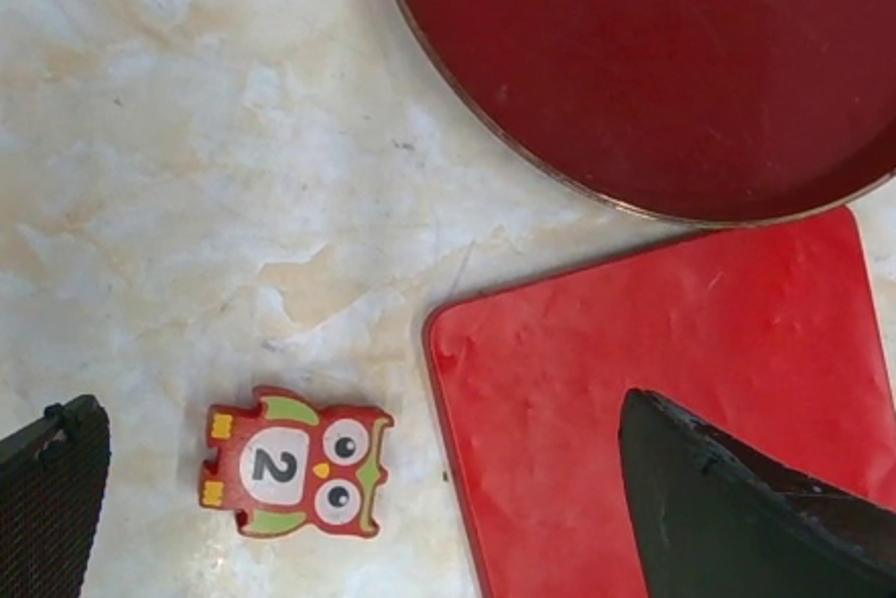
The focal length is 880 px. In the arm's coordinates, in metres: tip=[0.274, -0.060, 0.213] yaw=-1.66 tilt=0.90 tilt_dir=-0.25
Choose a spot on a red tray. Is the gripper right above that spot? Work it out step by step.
Red tray: at (724, 320)
Spot straight below the gripper: (262, 359)
Offset right in the image ≈ 0.194 m
Offset up in the image ≈ 0.015 m
Image right, in the arm's axes = (cos(yaw), sin(yaw)) = (cos(-1.66), sin(-1.66)) = (-0.089, -0.996)
Image up, in the arm's axes = (-sin(yaw), cos(yaw)) = (0.996, -0.089)
Move = offset right * image right + offset up * image up = 0.194 * (-0.089, -0.996) + 0.015 * (0.996, -0.089) = (-0.002, -0.195) m
Goal = tip + move = (0.274, -0.060) + (-0.002, -0.195) = (0.272, -0.255) m
Distance to move = sqrt((-0.002)^2 + (-0.195)^2) = 0.195 m
Lined up (within 0.02 m)? 0.195 >= 0.02, so no
